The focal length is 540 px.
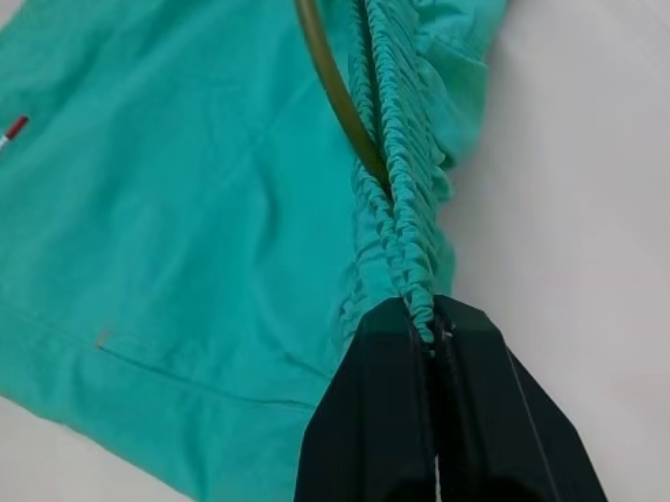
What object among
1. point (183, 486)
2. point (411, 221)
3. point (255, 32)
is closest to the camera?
point (411, 221)

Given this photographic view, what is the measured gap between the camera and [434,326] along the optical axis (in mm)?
82

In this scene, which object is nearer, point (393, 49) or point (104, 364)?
point (393, 49)

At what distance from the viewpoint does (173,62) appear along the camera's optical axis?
239mm

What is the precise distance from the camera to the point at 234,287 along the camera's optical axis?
204 mm

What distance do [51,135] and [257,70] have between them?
89 millimetres

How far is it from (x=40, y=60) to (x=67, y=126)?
0.111ft

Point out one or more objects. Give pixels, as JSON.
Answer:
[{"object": "hanger wire", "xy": [324, 62]}]

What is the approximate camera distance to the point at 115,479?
0.605 feet

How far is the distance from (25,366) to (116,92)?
115 millimetres

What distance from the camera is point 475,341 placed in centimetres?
7.3

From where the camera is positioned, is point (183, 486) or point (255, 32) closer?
point (183, 486)

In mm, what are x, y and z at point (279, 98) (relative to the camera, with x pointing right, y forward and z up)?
(-24, 236, 66)

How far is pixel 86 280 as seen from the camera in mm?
202

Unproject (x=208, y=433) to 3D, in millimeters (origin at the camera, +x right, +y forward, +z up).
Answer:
(-42, 179, -61)

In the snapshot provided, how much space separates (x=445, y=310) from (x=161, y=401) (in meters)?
0.132

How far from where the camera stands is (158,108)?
0.231 metres

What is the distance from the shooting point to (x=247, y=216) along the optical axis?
21.5 cm
